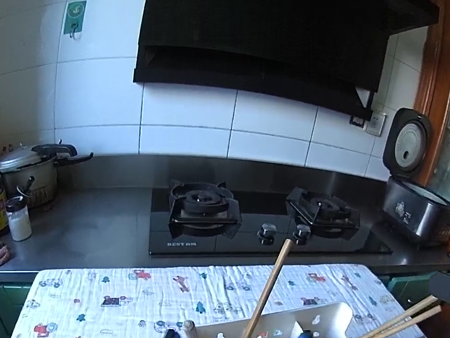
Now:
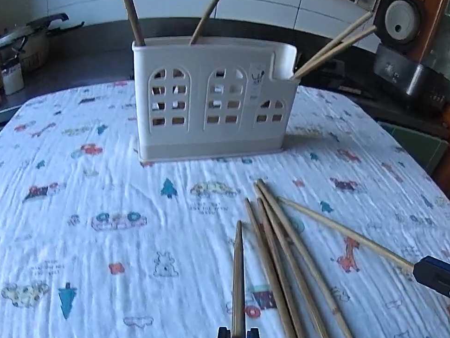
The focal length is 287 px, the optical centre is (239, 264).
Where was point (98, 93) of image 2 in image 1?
[120, 285]
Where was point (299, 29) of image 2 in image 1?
[310, 166]
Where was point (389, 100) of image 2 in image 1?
[398, 241]
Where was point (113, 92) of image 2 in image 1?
[138, 292]
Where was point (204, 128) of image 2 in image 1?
out of view
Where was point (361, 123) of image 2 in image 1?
[386, 314]
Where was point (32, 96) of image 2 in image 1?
[42, 258]
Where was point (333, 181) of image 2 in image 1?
out of view
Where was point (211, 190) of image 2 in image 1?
out of view
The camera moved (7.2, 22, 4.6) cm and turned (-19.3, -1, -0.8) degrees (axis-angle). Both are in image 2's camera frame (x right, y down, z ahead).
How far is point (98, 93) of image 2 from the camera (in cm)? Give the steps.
In image 1: (120, 285)
Lens distortion: too large to triangulate
Depth ≈ 45.3 cm
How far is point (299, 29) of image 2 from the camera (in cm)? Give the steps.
In image 1: (310, 166)
Lens distortion: too large to triangulate
Depth ≈ 88.1 cm
